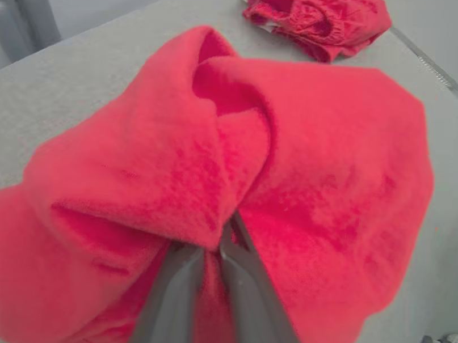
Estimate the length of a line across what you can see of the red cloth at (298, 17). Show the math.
True size ≈ 18.5 cm
Edges: (246, 17), (389, 17)
Apparent size = 389 - 246 = 143 px
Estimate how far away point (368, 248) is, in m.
0.113
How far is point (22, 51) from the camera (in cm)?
52.6
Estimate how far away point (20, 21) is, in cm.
48.9
